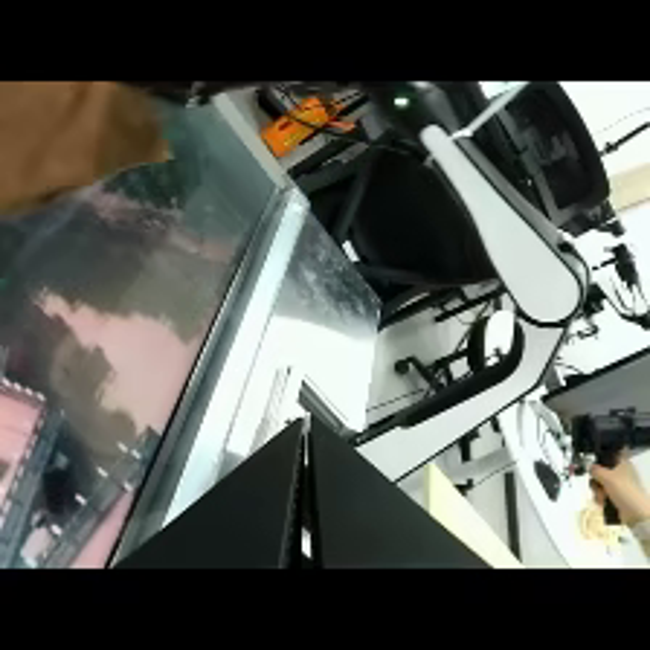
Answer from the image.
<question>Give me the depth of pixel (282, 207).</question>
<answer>43.0 in</answer>
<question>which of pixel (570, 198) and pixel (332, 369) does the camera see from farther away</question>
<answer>Pixel (570, 198)</answer>
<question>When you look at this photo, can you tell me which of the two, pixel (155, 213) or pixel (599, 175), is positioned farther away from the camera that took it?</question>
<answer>Pixel (599, 175)</answer>
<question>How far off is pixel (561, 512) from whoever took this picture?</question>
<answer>65.7 in</answer>
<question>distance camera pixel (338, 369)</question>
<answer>41.3 in</answer>
